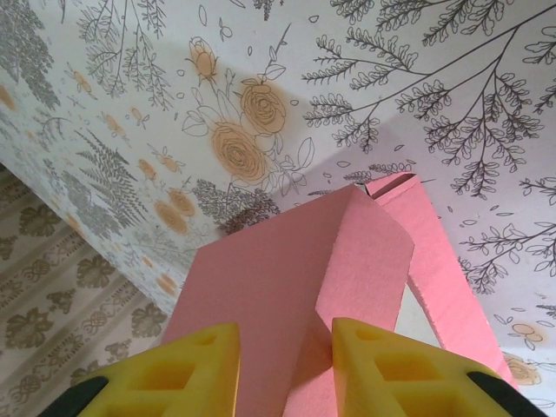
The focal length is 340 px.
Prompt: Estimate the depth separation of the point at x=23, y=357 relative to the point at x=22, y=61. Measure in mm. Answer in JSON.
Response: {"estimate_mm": 283}

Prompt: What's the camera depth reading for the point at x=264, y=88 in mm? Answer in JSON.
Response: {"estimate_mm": 160}

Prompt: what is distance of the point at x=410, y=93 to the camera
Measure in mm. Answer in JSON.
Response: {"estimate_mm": 124}

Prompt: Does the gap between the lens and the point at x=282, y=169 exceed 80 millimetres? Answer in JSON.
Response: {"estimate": true}

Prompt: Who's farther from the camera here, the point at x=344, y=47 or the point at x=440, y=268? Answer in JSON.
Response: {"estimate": "point at x=440, y=268"}

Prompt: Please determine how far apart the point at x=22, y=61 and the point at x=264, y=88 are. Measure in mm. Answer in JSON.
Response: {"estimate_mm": 252}

